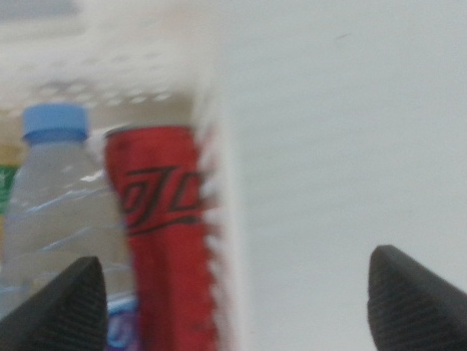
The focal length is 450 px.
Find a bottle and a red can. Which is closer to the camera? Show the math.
Bottle: at (62, 226), depth ~ 20.3 cm
Red can: at (151, 153), depth ~ 24.6 cm
Depths: 20.3 < 24.6
Closer to the camera: bottle
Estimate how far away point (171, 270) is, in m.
0.238
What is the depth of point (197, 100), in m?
0.317
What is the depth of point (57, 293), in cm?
9.6
